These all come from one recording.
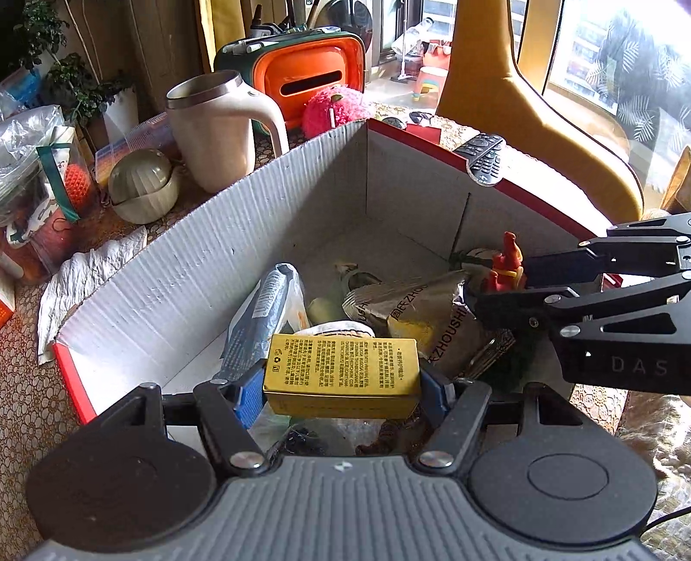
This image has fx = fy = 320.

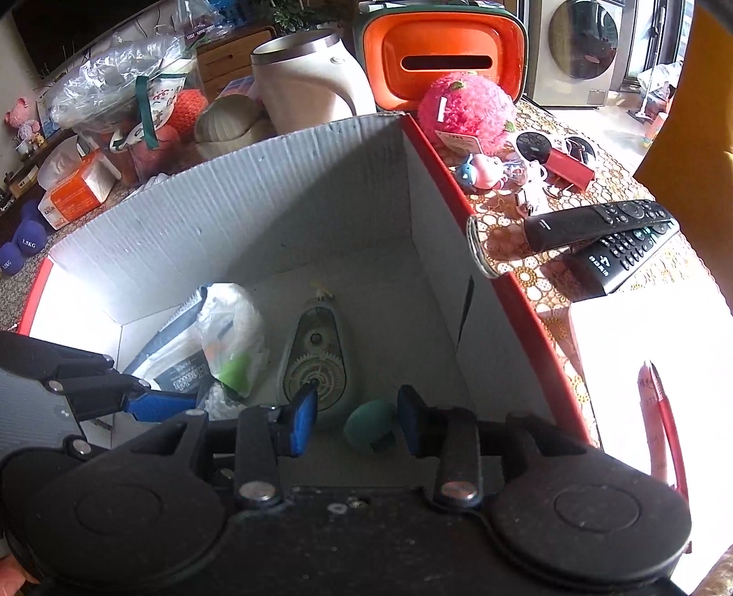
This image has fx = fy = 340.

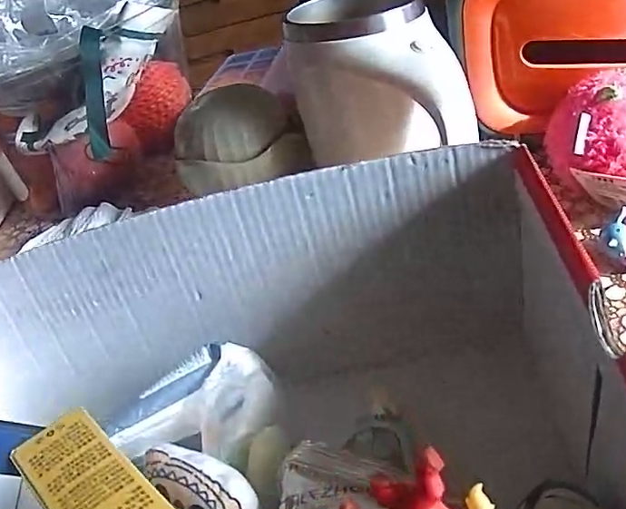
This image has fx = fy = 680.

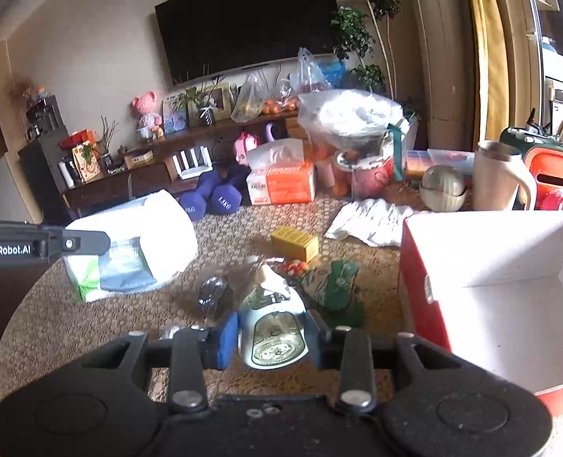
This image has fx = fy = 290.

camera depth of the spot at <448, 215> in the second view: 14.2 cm
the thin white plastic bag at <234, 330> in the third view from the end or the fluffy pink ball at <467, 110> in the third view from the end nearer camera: the thin white plastic bag
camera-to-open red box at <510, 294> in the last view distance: 28.0 cm
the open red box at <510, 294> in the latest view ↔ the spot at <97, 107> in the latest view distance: 275.5 cm
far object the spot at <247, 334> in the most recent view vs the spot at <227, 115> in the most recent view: the spot at <227, 115> in the most recent view
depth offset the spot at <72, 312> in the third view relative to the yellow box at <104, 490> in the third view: 11.6 cm
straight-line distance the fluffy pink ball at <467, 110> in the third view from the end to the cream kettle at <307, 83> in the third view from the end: 14.8 cm
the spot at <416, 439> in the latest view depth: 3.8 cm
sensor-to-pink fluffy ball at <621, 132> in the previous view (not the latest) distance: 35.9 cm
